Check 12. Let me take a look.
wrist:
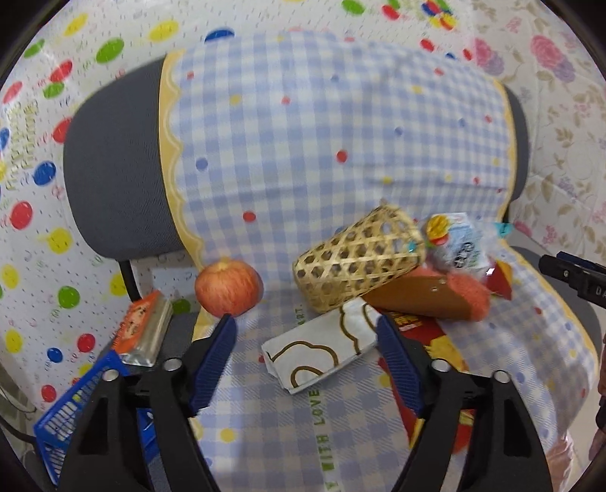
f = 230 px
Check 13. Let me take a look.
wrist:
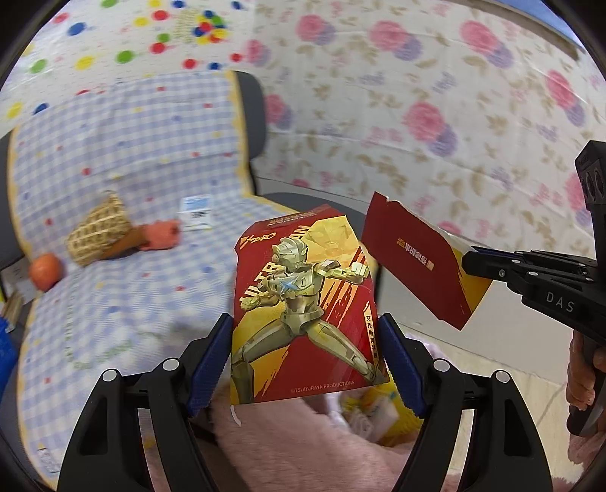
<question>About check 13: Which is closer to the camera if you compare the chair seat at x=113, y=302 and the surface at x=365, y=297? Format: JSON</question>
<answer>{"value": "surface at x=365, y=297"}</answer>
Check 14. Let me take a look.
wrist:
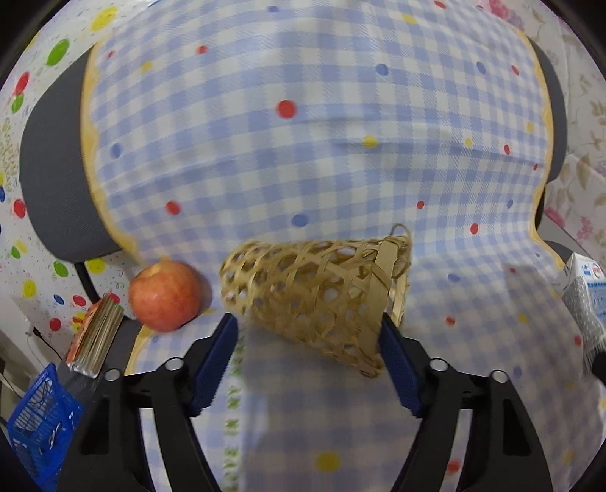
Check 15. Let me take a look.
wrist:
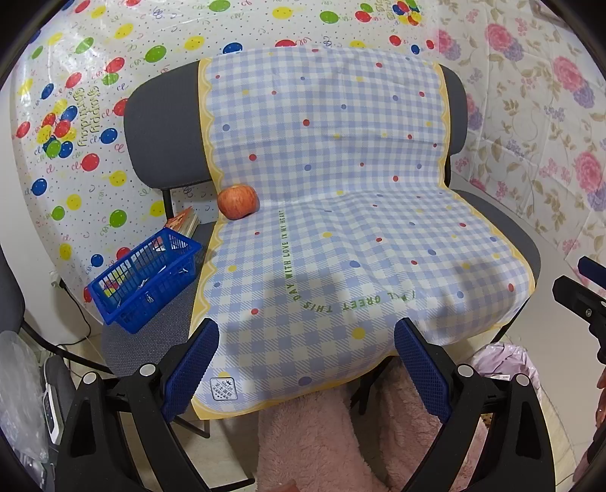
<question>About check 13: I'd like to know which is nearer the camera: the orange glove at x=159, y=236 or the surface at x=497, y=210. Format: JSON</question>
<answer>{"value": "orange glove at x=159, y=236"}</answer>
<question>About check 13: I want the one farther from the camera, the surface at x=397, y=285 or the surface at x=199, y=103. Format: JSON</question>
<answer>{"value": "surface at x=397, y=285"}</answer>
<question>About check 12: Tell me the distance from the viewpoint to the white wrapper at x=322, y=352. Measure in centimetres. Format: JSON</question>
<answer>{"value_cm": 21.0}</answer>
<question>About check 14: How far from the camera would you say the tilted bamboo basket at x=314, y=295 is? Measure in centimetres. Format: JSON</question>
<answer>{"value_cm": 13.0}</answer>
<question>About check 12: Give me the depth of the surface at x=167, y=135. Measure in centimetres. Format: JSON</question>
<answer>{"value_cm": 20.7}</answer>
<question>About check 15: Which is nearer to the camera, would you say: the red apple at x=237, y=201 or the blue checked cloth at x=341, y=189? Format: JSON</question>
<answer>{"value": "red apple"}</answer>
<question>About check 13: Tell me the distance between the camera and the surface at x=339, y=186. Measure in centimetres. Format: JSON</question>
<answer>{"value_cm": 69.8}</answer>
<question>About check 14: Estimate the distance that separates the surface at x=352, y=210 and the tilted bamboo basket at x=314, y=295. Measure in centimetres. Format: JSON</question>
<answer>{"value_cm": 10.9}</answer>
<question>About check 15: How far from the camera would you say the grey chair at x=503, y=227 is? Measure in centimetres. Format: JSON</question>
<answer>{"value_cm": 37.1}</answer>
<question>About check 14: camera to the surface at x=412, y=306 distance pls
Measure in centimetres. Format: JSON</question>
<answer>{"value_cm": 19.0}</answer>
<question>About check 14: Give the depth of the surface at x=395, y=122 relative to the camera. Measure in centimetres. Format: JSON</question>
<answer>{"value_cm": 16.3}</answer>
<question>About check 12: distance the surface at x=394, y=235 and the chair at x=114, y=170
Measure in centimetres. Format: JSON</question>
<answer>{"value_cm": 34.5}</answer>
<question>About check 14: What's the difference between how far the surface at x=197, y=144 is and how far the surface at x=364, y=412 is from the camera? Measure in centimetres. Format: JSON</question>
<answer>{"value_cm": 2.5}</answer>
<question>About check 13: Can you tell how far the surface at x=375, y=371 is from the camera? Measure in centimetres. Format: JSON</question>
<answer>{"value_cm": 9.2}</answer>
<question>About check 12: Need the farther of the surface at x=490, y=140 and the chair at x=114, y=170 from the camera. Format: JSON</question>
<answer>{"value": "surface at x=490, y=140"}</answer>
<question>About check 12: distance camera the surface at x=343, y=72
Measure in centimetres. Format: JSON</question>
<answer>{"value_cm": 20.8}</answer>
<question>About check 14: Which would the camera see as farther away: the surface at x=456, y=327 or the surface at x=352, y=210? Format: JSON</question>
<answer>{"value": "surface at x=352, y=210"}</answer>
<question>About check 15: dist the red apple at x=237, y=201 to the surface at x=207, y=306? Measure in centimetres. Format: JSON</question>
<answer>{"value_cm": 22.1}</answer>
